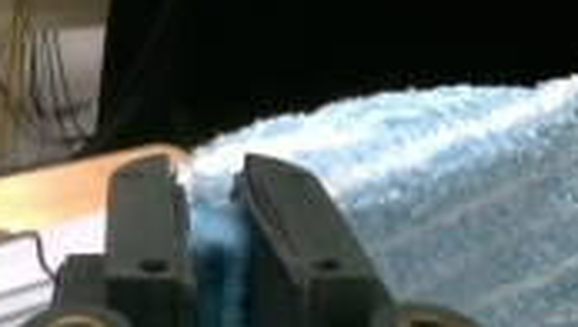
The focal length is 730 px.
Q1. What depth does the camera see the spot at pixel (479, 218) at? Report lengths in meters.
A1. Looks like 0.156 meters.

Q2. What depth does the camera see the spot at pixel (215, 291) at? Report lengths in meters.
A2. Looks like 0.096 meters.

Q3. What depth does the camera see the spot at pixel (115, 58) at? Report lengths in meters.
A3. Looks like 1.470 meters.

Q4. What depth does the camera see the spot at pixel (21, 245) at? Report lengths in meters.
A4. Looks like 0.476 meters.

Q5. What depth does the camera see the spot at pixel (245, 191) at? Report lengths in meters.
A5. Looks like 0.101 meters.

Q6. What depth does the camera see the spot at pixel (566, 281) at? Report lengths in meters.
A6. Looks like 0.178 meters.

